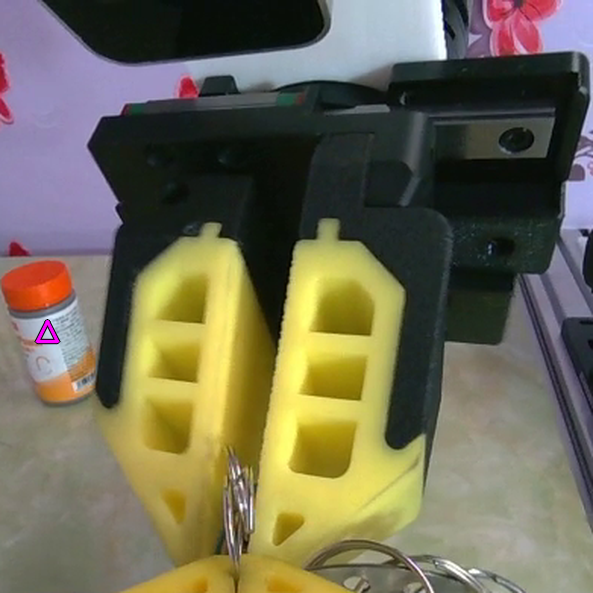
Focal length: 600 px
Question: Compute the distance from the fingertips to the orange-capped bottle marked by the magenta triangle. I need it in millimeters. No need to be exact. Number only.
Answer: 388

